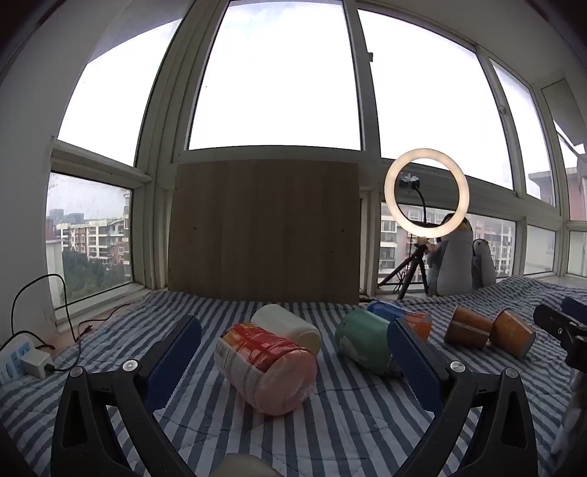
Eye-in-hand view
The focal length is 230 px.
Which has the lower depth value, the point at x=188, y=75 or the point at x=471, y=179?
The point at x=188, y=75.

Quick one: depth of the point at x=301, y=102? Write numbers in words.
Six hundred thirty-seven millimetres.

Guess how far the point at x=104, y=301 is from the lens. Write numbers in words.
Four hundred sixteen millimetres.

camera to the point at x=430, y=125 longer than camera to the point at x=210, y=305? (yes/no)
Yes.

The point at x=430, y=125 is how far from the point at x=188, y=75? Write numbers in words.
Nine hundred fifty millimetres.

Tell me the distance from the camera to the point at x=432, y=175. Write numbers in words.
Six hundred twenty millimetres.

